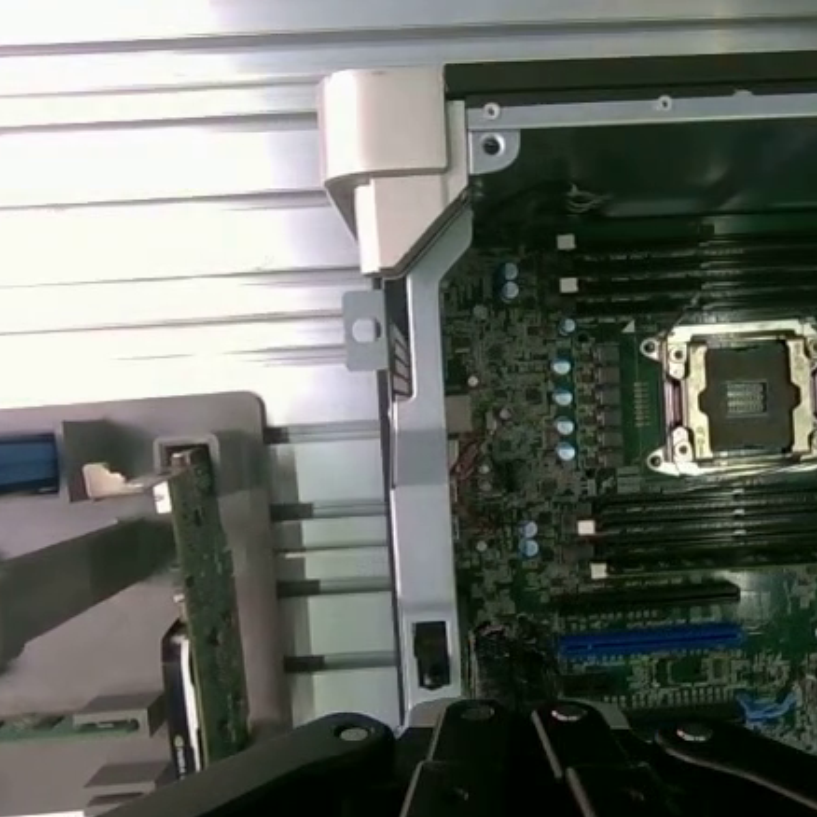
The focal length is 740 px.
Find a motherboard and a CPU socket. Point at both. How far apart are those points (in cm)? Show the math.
Motherboard: pixel (733, 431), depth ≈ 36.0 cm
CPU socket: pixel (747, 394), depth ≈ 36.0 cm
Difference in the image plane ≈ 1.9 cm
Depth difference = 36.0 - 36.0 = 0.0 cm
Straight-line distance = √(difference in the image plane² + depth difference²) = √(1.9² + 0.0²) = 1.9 cm
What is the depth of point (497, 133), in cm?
20.9
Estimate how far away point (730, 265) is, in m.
0.36
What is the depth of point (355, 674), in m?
0.38
